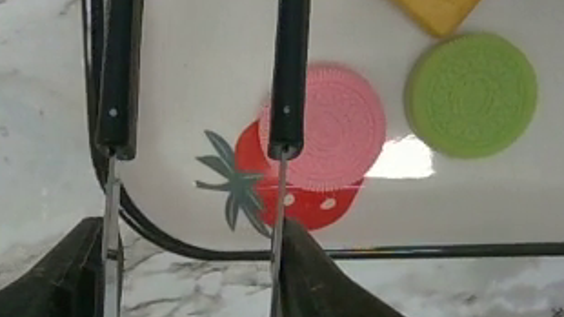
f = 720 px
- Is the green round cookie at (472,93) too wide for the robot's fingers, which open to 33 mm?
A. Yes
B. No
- A. Yes
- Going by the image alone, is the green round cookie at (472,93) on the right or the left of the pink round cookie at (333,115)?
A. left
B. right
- B. right
